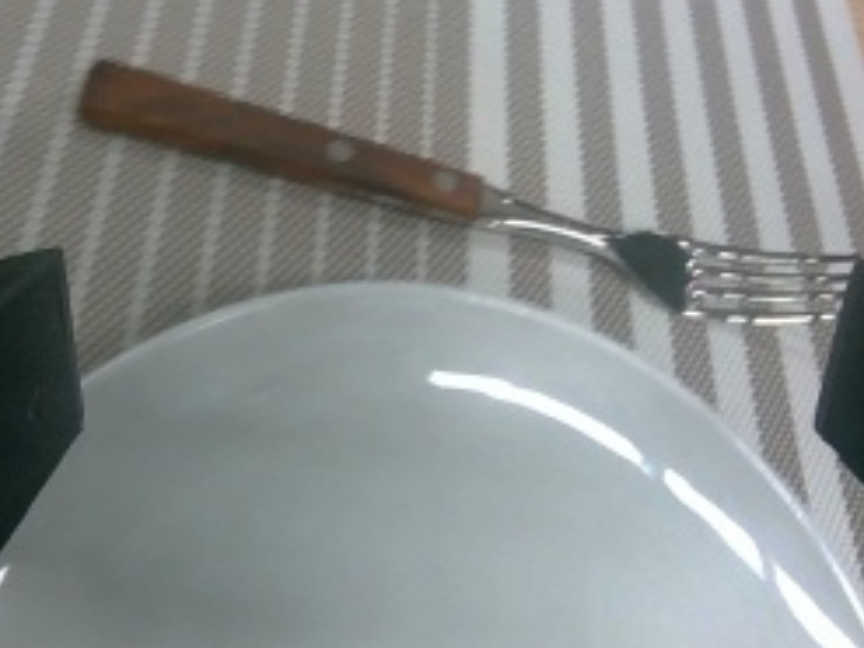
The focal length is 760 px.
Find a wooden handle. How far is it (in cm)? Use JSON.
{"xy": [138, 106], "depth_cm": 18.1}
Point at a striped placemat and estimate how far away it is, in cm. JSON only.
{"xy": [575, 47], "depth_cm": 23.6}
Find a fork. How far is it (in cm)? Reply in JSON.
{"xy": [725, 281], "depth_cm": 20.8}
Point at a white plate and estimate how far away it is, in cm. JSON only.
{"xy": [390, 481], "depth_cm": 15.7}
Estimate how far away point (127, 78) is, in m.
0.182
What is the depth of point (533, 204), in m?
0.206
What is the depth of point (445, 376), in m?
0.164
